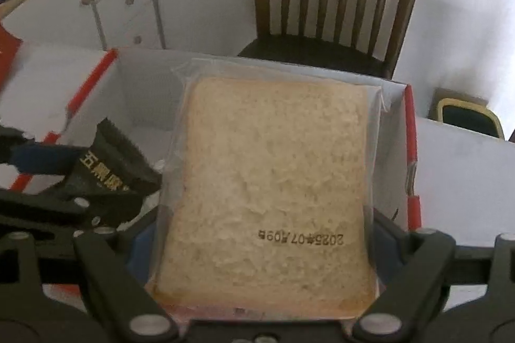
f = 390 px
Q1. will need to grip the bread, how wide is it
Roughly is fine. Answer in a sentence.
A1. Edge to edge, the bread spans 6 centimeters.

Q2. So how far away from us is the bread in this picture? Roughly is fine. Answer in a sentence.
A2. The distance from the camera to the bread is 12 centimeters.

